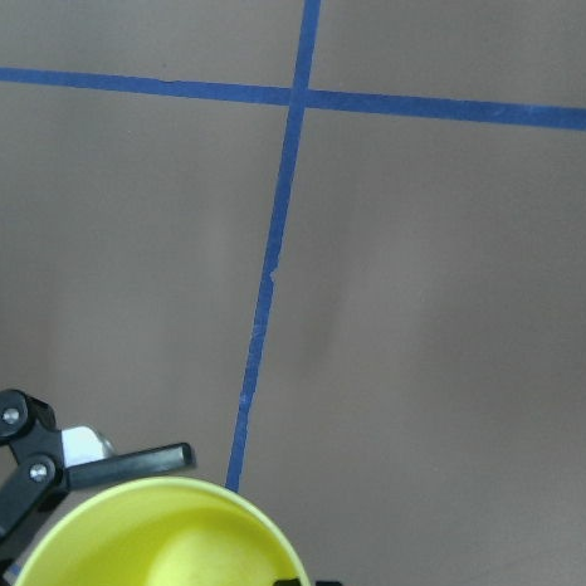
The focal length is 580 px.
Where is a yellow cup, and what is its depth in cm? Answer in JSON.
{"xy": [154, 540], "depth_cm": 20.1}
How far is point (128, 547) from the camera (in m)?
0.20
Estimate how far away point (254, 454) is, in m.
0.37
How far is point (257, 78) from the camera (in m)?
0.35
